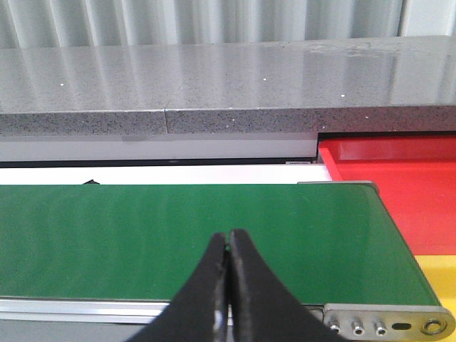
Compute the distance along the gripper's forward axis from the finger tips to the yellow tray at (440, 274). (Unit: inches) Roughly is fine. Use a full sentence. Along the gripper's pointing direction, the yellow tray at (440, 274) lies ahead of the fingertips by 6 in.
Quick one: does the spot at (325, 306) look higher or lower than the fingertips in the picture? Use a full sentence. In the picture, the spot at (325, 306) appears lower than the fingertips.
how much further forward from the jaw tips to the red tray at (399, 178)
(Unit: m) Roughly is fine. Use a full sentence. Measured along the approach axis, the fingertips are short of the red tray at (399, 178) by 0.36 m.
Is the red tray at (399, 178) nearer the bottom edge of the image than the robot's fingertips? Nope.
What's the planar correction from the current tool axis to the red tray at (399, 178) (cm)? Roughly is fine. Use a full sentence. To line the gripper up with the red tray at (399, 178) in its own frame, it should move 24 cm to the right and 12 cm down.
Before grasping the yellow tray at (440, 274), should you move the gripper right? Yep.
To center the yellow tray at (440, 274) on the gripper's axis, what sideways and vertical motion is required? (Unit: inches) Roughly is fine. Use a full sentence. To line the gripper up with the yellow tray at (440, 274) in its own frame, it should move 7 in to the right and 5 in down.
